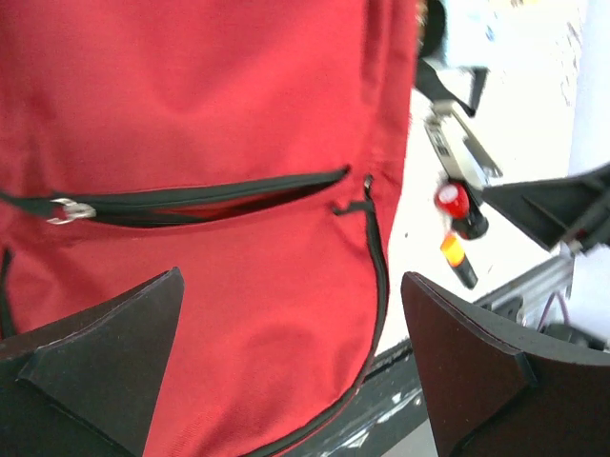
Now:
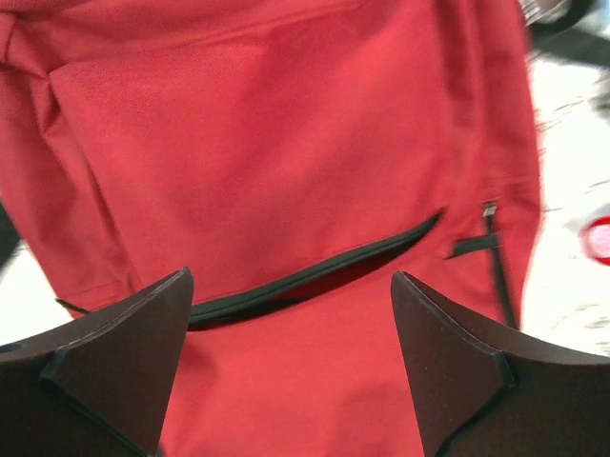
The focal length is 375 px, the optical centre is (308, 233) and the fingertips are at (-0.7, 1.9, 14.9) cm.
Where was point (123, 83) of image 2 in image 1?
out of view
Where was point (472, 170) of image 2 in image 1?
[364, 142]
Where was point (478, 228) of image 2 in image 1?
[360, 193]
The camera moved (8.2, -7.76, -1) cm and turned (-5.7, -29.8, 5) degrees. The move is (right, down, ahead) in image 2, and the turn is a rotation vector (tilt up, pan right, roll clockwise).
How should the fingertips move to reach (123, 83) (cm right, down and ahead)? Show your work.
Match in image 1: out of view, so can't triangulate
Estimated depth ≈ 20.3 cm
Right of the camera = (x - centre x) · depth / focal length = (123 - 308) · 20.3 / 375 = -10.0 cm
Down from the camera = (y - centre y) · depth / focal length = (83 - 233) · 20.3 / 375 = -8.1 cm
From the fingertips = (right, down, depth) - fingertips = (-10.0, -8.1, 20.3) - (-0.7, 1.9, 14.9) = (-9.3, -10.0, 5.4) cm
If I closed now, would that point be between the fingertips? no
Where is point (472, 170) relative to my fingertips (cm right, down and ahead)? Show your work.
Match in image 1: (364, 142)
Lens distortion: small
Without the rotation = (364, 142) rotated by (5.7, 29.8, -5) degrees = (597, 55)
Disparity in x = 597 - 472 = 125 px
Pixels from centre = 597 - 308 = 289 px
Depth = (focal length · move right - pixels from centre · move ahead) / disparity = (375 · 8.2 - 289 · (-1)) / 125 = (3075 - (-289)) / 125 = 3364 / 125 = 26.9 cm
Right of the camera = (x - centre x) · depth / focal length = (472 - 308) · 26.9 / 375 = 11.8 cm
Down from the camera = (y - centre y) · depth / focal length = (170 - 233) · 26.9 / 375 = -4.5 cm
From the fingertips = (right, down, depth) - fingertips = (11.8, -4.5, 26.9) - (-0.7, 1.9, 14.9) = (12.5, -6.4, 12.0) cm
If I closed now, would that point be between the fingertips? no
